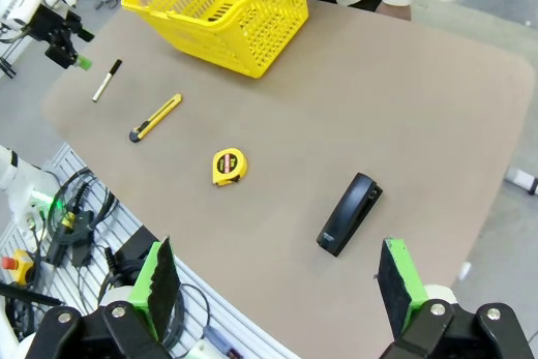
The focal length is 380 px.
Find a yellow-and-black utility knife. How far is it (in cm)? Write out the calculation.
Pixel: (155, 118)
Edges: (131, 140), (181, 95)
Span in pixels = √((181 - 131)² + (140 - 95)²) = 67 px
True span ≈ 14.6 cm
Depth = focal length × true span / span in pixels = 380 × 14.6 / 67 = 82.8 cm
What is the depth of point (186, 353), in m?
0.63
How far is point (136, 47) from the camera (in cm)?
97.5
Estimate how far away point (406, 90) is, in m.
0.60
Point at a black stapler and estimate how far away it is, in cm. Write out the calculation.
Pixel: (350, 213)
Edges: (324, 250), (372, 179)
Span in pixels = √((372 - 324)² + (250 - 179)²) = 86 px
True span ≈ 11.4 cm
Depth = focal length × true span / span in pixels = 380 × 11.4 / 86 = 50.4 cm
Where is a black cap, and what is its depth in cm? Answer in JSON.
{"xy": [117, 66], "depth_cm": 95.0}
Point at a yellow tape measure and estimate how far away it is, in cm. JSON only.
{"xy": [229, 167], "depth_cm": 62.8}
